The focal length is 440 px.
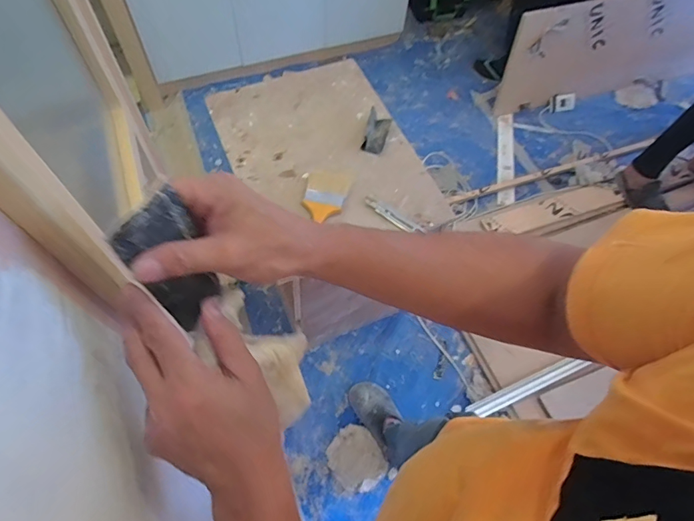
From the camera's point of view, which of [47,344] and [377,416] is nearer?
[47,344]

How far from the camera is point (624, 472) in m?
0.23

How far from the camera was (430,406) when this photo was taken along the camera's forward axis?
140.1 centimetres

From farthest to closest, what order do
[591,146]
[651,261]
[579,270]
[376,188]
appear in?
[591,146], [376,188], [579,270], [651,261]

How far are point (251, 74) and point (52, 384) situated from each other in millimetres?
2070

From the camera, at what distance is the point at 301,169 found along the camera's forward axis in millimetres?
1078

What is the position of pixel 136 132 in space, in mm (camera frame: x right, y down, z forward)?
(-394, -238, 798)

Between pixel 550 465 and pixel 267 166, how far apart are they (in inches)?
35.80

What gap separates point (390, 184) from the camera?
3.472 feet

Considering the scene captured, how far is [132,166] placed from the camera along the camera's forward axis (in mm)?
677

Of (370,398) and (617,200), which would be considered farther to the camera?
(617,200)

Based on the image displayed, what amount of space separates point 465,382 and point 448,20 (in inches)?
75.71

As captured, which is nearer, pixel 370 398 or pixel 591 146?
pixel 370 398

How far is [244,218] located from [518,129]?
2024mm

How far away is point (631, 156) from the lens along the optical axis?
200.7 centimetres

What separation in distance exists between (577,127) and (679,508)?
90.49 inches

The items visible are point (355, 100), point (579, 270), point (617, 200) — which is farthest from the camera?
point (617, 200)

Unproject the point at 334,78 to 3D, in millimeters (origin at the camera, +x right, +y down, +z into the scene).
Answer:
(-37, -512, 1232)

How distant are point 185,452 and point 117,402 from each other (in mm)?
83

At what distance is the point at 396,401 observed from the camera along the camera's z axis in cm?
139.7

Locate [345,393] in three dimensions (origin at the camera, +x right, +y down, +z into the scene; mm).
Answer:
(-8, 421, 1392)

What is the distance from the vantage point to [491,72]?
7.160ft

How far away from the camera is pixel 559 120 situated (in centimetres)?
213.9
